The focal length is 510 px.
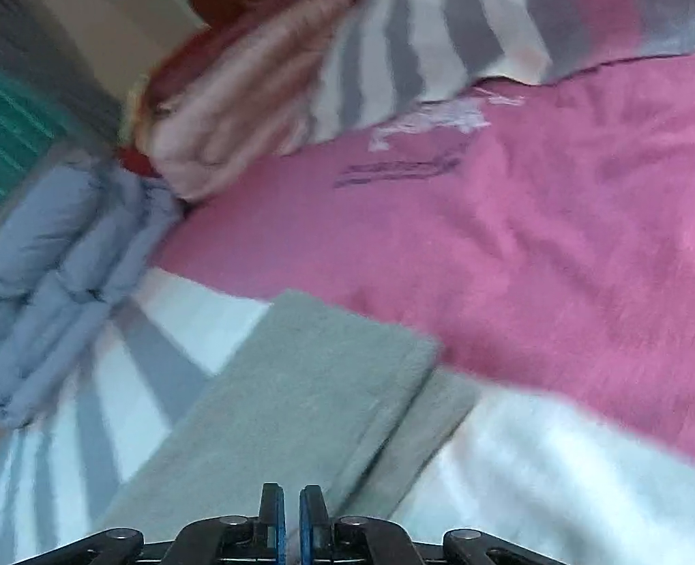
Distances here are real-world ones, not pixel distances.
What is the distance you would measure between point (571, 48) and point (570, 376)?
0.924 feet

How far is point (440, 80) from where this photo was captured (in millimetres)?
461

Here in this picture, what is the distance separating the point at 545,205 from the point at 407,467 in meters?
0.147

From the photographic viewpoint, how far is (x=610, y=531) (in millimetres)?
110

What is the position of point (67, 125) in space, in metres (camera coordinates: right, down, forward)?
(-0.975, -0.607, 1.578)

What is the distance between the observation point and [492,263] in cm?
23.2

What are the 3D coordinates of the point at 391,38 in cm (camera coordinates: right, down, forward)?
(5.4, -27.2, 51.9)

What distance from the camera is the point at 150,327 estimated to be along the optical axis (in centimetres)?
56.0

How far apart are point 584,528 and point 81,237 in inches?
35.88

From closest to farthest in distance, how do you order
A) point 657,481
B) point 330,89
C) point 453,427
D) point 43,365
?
1. point 657,481
2. point 453,427
3. point 330,89
4. point 43,365

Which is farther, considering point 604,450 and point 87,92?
point 87,92

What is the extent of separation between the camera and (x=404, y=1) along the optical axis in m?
0.503

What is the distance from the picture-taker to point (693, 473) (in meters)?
0.105

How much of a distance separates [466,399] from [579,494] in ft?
0.204

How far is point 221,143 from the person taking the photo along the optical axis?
874 mm

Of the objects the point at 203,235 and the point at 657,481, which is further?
the point at 203,235

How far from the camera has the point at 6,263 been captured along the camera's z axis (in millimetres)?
757

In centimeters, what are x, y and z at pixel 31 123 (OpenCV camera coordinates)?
(-114.9, -65.4, 159.0)

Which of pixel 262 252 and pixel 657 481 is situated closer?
pixel 657 481

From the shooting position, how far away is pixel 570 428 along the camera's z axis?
14.0 cm

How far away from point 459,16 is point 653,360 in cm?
39.6

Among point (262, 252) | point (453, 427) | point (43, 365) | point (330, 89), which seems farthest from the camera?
point (43, 365)

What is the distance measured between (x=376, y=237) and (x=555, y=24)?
22.4 centimetres
